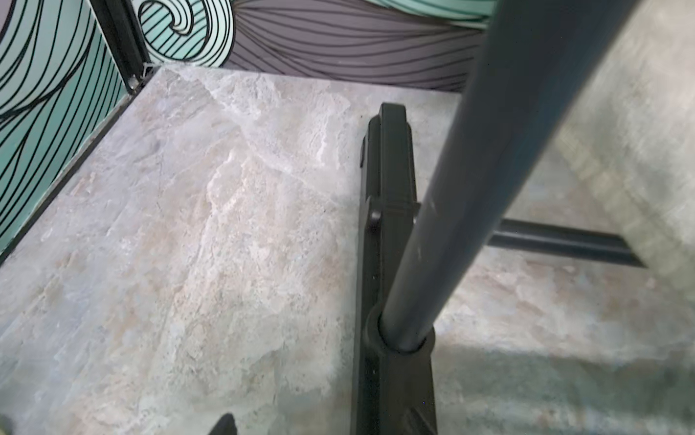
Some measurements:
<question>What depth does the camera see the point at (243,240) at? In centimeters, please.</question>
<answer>Somewhere near 22.5 cm.</answer>
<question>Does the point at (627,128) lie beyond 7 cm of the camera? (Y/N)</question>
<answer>Y</answer>
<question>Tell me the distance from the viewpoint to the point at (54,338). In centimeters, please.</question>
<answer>Roughly 17.3 cm from the viewpoint.</answer>
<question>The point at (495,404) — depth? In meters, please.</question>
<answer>Depth: 0.183 m.</answer>
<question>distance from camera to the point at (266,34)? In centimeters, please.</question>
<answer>Estimated at 37.6 cm.</answer>
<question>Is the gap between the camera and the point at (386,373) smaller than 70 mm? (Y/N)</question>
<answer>N</answer>
